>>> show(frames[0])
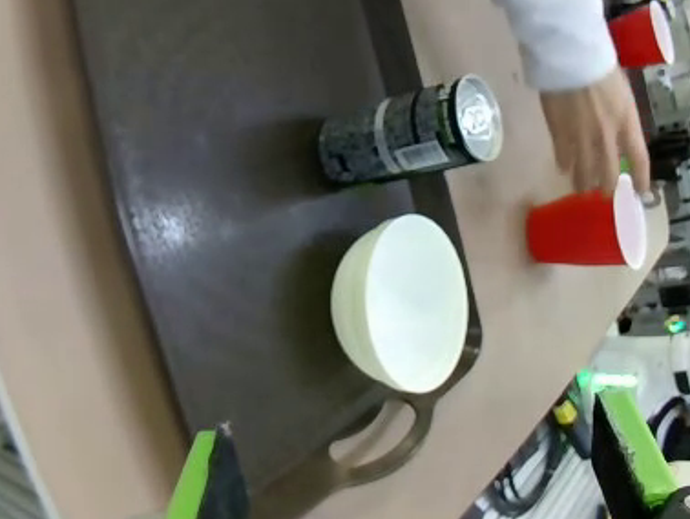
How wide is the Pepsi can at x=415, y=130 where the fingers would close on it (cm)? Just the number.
4.7

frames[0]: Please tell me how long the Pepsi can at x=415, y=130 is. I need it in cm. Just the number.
12.0

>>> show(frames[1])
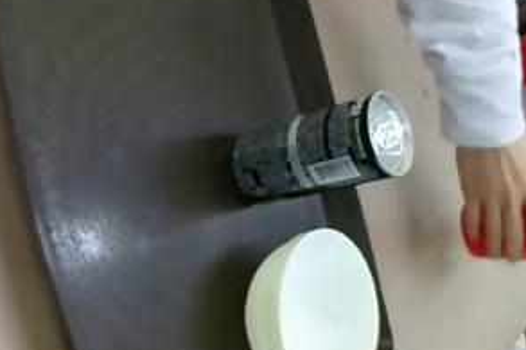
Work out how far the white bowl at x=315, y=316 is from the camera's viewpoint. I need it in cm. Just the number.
40.1

